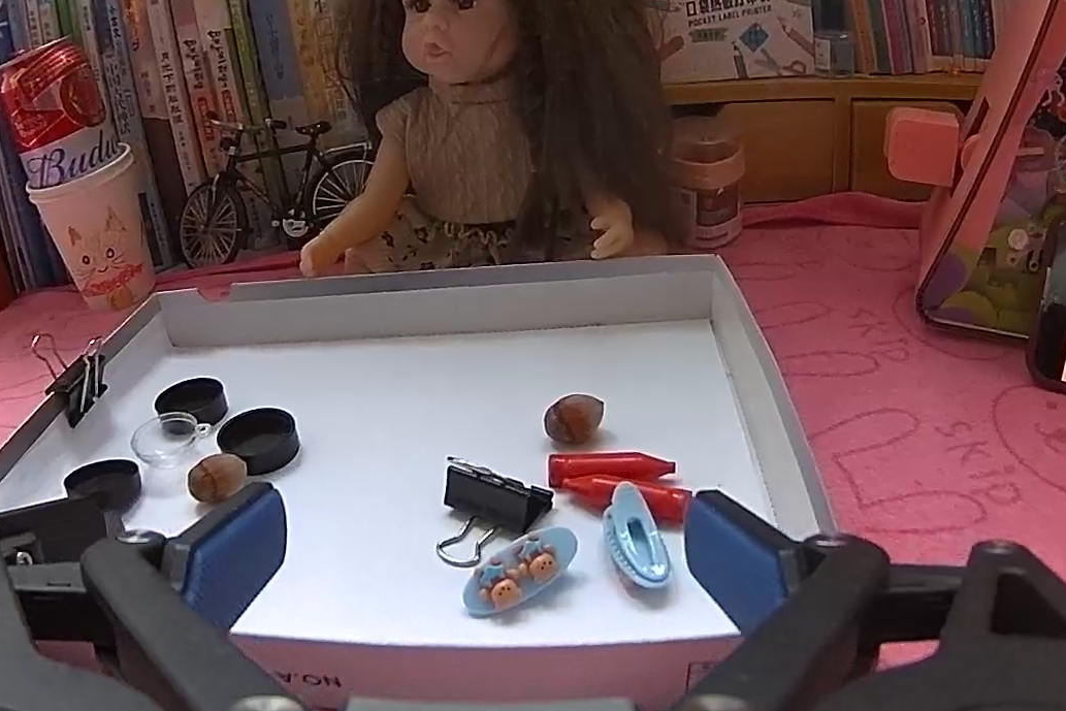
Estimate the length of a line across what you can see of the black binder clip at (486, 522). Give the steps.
Actual size ~ 3.2 cm
Opposite edges: (471, 566), (502, 476)
Size in pixels = sqrt((502 - 471)**2 + (566 - 476)**2) = 95 px
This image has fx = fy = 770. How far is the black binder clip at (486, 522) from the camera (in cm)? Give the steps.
Distance from the camera = focal length * actual size / size in pixels = 770 * 3.2 / 95 = 25.9 cm
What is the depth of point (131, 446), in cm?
32.0
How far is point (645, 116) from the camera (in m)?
0.390
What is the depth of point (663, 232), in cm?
41.3
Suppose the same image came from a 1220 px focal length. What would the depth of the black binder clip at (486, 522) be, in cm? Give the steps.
Distance from the camera = focal length * actual size / size in pixels = 1220 * 3.2 / 95 = 41.1 cm
